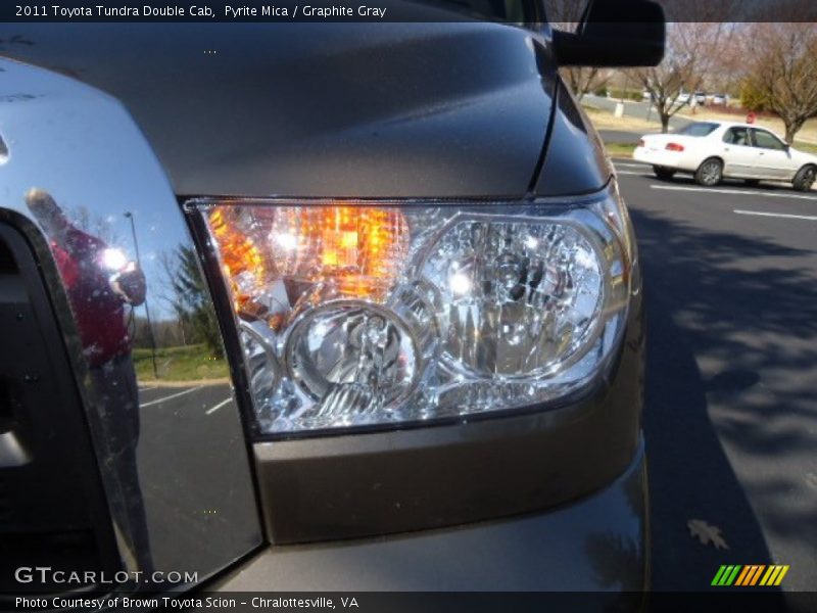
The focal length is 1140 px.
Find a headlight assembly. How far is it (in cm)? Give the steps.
Pixel: (419, 303)
Edge pixels: (235, 313), (627, 297)
Size in the image = √((627 − 235)² + (313 − 297)²) = 392 px
Real size ≈ 44.0 cm
Distance = focal length × real size / size in the image = 1140 × 44.0 / 392 = 128.0 cm
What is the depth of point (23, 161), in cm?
116.1
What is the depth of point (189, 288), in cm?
121.6
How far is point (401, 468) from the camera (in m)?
1.27
